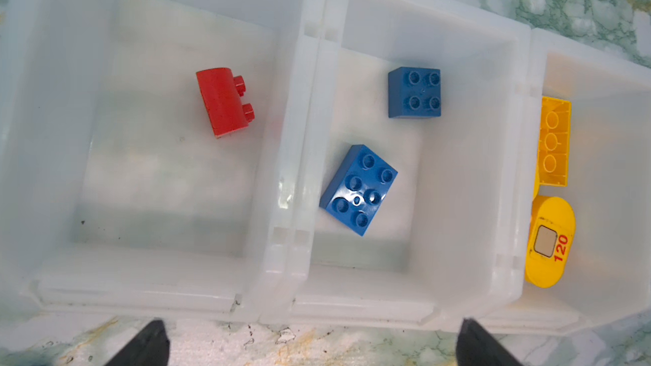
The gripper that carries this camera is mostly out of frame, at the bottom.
How far away along the pointing direction is the blue lego seen at (x=357, y=188) from the gripper fingertips (mm)? No need to be exact. Digits only.
=> 121
How much reach is still needed along the approach axis to get level with the red lego seen at (x=221, y=88) (mm)? No need to be exact. Digits only.
=> 109
Per the end effector's camera, does it need to go up or down to point at the red lego seen at (x=221, y=88)?
=> up
I'm aiming for the red lego seen at (x=221, y=88): left or right from here?
=> left
Distance of the blue brick seen at (x=414, y=99) from the lens (mm)? No need to be exact. Digits only.
=> 232
The blue brick seen at (x=414, y=99), relative to the gripper: left side or right side?
=> right
Does aligning the hand with the blue lego seen at (x=357, y=188) involve moving right?
=> yep
